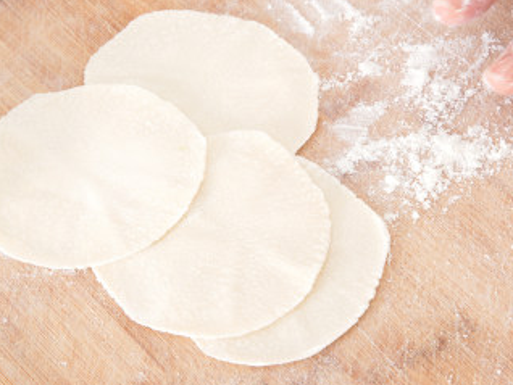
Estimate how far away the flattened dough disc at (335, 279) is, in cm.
77.4
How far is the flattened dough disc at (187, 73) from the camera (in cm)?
81.7
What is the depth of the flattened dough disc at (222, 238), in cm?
77.6
